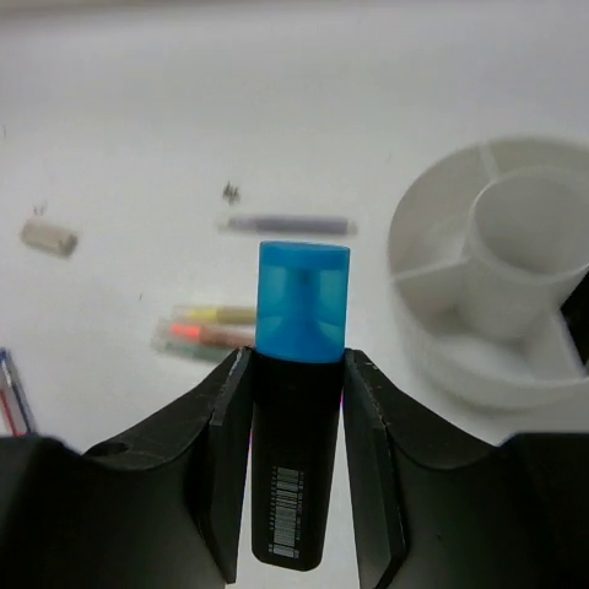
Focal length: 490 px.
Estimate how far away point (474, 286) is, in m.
0.26
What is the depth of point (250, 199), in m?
0.42
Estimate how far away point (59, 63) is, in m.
0.56
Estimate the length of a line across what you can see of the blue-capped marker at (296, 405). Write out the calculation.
Real size ≈ 1.7 cm
Opposite edges: (254, 403), (338, 408)
Size in the image = √((338 − 254)² + (408 − 403)²) = 84 px
